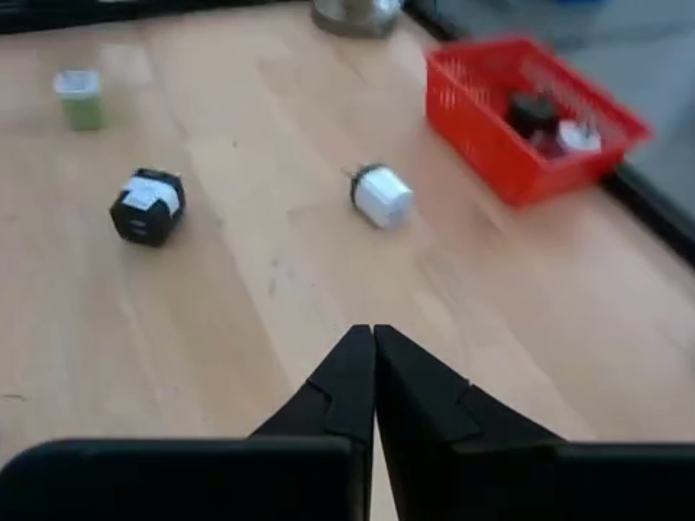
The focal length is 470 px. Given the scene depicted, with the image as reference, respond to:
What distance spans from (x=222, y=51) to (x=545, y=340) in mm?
388

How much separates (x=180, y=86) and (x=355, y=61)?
17.4 centimetres

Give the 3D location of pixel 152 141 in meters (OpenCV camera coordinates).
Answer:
(-0.154, -0.094, 0.362)

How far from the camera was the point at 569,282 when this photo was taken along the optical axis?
32.6cm

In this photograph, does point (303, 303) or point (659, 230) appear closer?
point (303, 303)

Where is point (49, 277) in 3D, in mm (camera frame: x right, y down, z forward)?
(-181, 10, 274)

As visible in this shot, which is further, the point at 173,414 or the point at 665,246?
the point at 665,246

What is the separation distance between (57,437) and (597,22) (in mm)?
3090

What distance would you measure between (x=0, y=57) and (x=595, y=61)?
8.246 feet

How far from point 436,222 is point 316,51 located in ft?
0.804

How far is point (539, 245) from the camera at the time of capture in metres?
0.345

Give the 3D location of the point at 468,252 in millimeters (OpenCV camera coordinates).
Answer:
(84, -6, 332)

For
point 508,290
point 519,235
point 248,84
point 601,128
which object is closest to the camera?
point 508,290

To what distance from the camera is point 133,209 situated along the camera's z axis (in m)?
0.276

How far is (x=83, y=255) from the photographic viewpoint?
287 millimetres

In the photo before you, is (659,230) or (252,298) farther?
(659,230)

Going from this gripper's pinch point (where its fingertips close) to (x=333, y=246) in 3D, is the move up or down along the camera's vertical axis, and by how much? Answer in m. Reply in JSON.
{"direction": "up", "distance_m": 0.028}

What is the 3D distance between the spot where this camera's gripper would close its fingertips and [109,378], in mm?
192

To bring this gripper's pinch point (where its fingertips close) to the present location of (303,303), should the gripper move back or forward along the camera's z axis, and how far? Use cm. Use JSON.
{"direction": "forward", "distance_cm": 17.8}

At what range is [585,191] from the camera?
15.29 inches

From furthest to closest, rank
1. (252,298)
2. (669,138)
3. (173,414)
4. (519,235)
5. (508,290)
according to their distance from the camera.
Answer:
(669,138) > (519,235) > (508,290) > (252,298) > (173,414)

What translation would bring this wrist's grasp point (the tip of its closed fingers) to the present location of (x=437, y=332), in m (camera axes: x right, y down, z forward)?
(0.049, 0.025, 0.179)

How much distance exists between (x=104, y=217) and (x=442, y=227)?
0.235 m

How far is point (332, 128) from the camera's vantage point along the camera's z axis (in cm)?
39.9

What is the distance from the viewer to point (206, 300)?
0.917ft

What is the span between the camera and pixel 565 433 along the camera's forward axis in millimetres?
258

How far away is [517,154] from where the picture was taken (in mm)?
330
